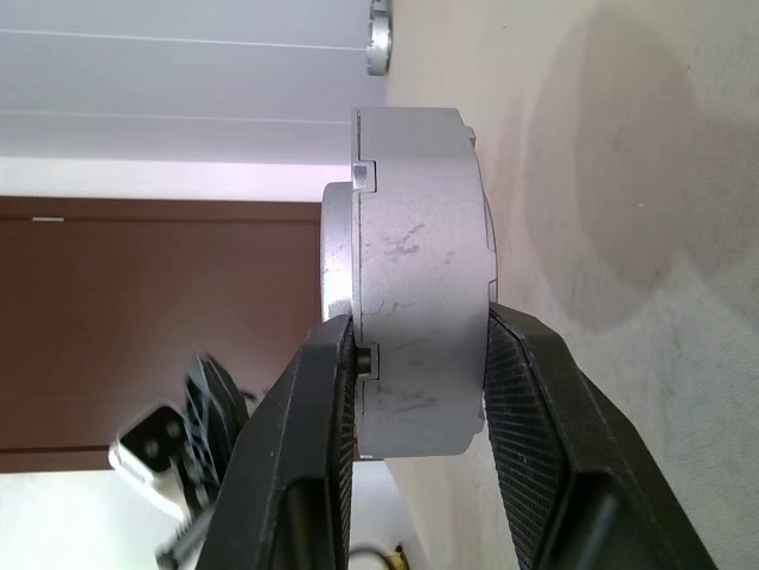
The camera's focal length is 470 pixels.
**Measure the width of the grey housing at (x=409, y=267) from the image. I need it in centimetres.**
~3.7 cm

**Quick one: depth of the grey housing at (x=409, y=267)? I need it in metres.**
~0.089 m

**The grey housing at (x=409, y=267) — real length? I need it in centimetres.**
~8.4 cm

